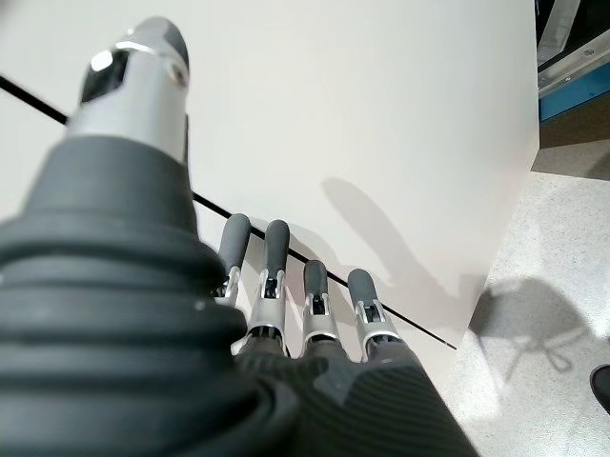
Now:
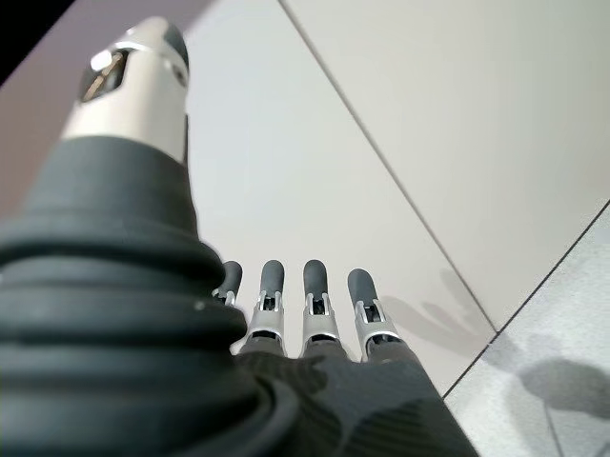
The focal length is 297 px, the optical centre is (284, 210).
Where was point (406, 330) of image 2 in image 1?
hidden
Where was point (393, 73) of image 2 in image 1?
[299, 153]
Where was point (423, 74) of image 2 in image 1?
[334, 144]
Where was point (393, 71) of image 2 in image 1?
[299, 151]
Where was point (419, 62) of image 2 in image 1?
[327, 132]
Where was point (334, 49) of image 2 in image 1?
[215, 146]
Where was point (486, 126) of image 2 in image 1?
[406, 174]
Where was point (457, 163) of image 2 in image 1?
[388, 218]
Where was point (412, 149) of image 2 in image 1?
[340, 223]
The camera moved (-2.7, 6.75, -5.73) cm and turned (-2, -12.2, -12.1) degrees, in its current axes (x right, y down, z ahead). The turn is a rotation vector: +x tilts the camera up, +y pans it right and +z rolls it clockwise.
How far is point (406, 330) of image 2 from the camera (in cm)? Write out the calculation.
Same point in image 1: hidden, so can't triangulate
Depth by eye ~ 36.6 cm
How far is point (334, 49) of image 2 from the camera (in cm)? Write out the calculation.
Same point in image 1: (215, 146)
Lens distortion: small
Corrected for the turn = (215, 146) rotated by (2, 12.2, 12.1) degrees = (294, 130)
Shift in y = 130 - 49 = 81 px
Pixels from centre = 130 - 210 = -80 px
Depth = (focal length * move down - pixels from centre * move ahead) / shift = (297 * 6.75 - (-80) * (-5.73)) / 81 = (2004.75 - 458.4) / 81 = 1546.35 / 81 = 19.1 cm
